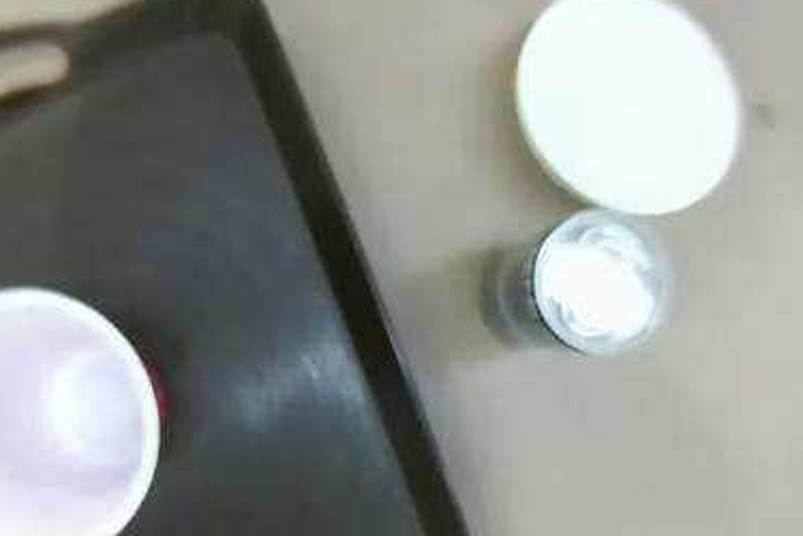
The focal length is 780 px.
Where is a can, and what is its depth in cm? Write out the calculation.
Pixel: (585, 288)
Opposite edges: (570, 349), (588, 210)
Apparent span = sqrt((588 - 570)^2 + (349 - 210)^2) = 140 px
Actual span ≈ 5.0 cm
Distance = focal length * actual span / apparent span = 780 * 5.0 / 140 = 27.9 cm
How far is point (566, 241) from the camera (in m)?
0.26
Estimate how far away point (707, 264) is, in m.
0.38
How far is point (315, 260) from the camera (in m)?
0.37
